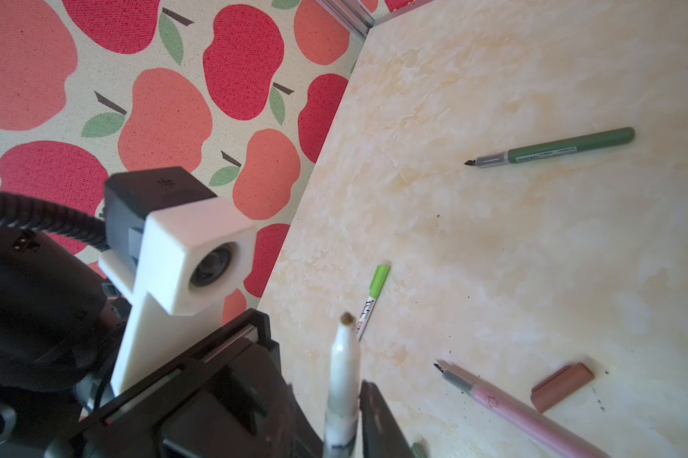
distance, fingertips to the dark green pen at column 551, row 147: 10.4 inches
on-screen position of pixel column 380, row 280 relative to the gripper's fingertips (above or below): above
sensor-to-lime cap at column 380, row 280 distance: 13.8 inches
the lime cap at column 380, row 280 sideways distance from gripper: 2.7 inches to the right
